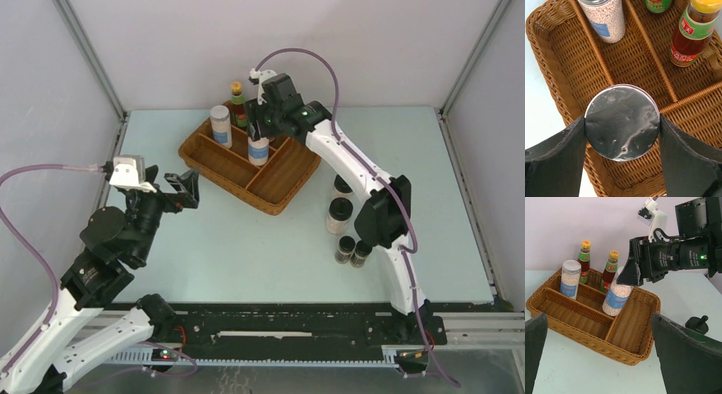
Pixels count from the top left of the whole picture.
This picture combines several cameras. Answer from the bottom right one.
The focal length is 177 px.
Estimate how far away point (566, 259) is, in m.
0.742
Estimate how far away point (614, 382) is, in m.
0.477
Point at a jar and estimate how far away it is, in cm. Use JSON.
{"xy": [570, 279], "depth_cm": 55.1}
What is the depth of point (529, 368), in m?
0.111
